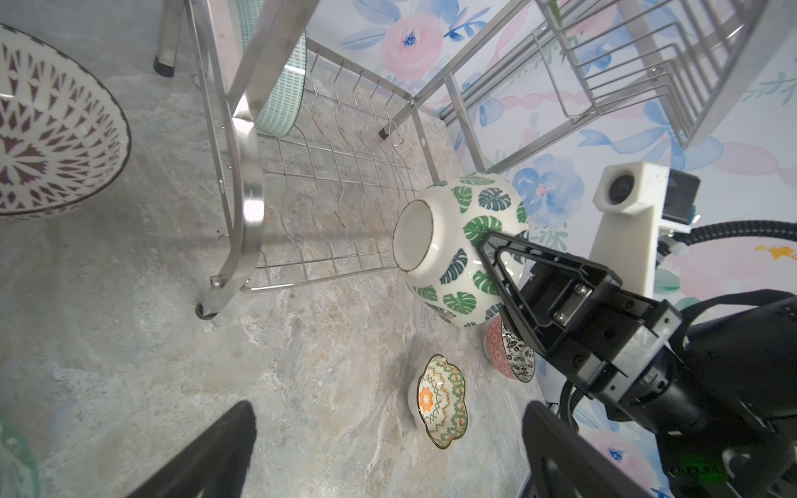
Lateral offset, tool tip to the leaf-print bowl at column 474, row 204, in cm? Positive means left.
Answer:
-6
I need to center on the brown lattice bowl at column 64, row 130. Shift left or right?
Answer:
left
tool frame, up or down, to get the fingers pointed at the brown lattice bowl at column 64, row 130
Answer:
up
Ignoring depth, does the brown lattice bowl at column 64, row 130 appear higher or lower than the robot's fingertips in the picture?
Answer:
higher
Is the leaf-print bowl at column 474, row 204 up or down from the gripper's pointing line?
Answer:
up
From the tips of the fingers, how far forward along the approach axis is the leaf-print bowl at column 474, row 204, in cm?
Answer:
12
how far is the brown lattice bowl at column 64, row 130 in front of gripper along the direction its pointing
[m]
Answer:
0.15
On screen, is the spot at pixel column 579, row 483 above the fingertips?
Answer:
no
